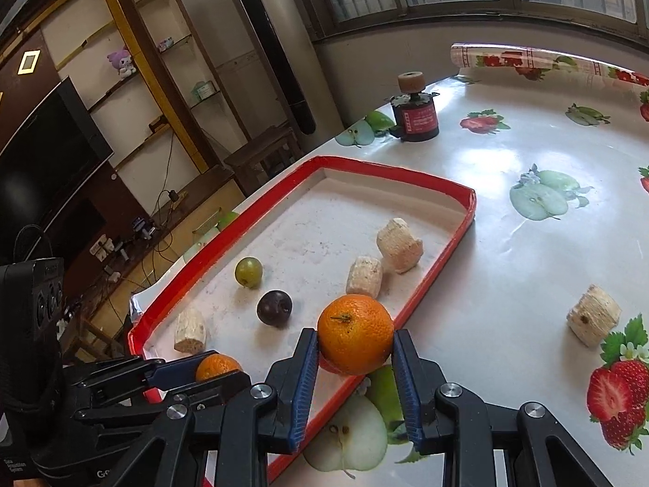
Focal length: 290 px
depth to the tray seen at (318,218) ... 29 cm.
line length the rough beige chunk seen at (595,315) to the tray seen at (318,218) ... 26 cm.
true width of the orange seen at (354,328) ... 3 cm.
